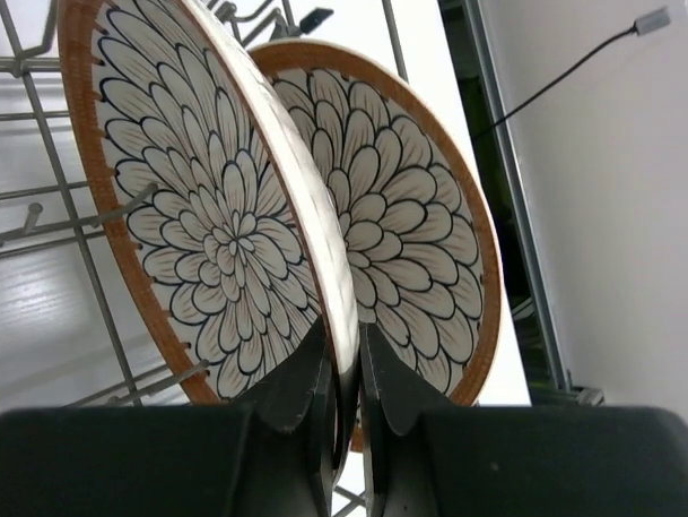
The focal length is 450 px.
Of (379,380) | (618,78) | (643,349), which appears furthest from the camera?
(643,349)

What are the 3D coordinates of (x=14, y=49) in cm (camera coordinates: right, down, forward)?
(-17.9, -11.3, 24.4)

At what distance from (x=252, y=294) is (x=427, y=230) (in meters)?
0.085

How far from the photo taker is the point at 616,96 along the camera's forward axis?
24.00 inches

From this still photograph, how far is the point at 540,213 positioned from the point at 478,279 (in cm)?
62.3

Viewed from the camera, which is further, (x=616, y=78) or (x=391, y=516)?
(x=616, y=78)

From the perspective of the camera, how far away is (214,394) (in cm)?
23.4

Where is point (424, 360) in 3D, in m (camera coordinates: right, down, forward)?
(0.037, 0.047, 0.202)

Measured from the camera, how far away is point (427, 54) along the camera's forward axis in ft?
1.675

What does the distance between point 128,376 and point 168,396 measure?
0.032 metres

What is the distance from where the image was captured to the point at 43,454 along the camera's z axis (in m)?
0.032

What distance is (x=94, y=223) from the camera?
0.862 ft

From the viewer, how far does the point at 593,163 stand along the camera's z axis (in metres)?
0.652

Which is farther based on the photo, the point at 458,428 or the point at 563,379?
the point at 563,379

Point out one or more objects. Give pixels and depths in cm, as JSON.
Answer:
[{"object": "brown-edged floral plate", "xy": [215, 234], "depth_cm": 21.1}]

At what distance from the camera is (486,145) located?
29.19 inches

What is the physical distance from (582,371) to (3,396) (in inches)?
31.02

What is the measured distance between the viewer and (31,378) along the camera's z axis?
25.0 centimetres
